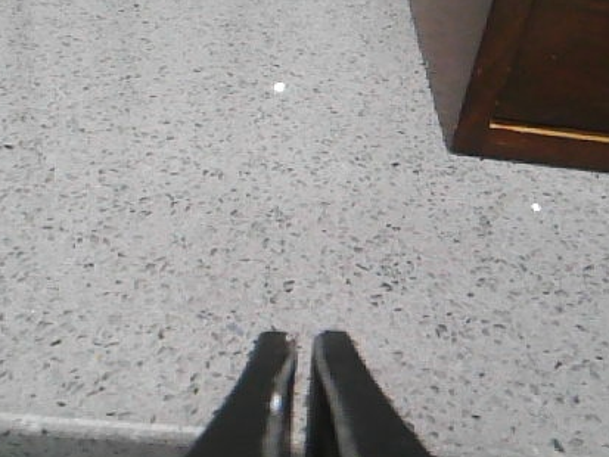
**How far into the scene is point <353, 381>, counting from the camera in centimetres? Format: JSON**
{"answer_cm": 9.6}

**How far into the scene is point <353, 148>, counting from the camera in centimetres? Format: JSON**
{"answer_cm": 25.2}

**How far into the scene is point <72, 111>, counting from the camera in centimetres? Format: JSON**
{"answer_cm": 24.7}

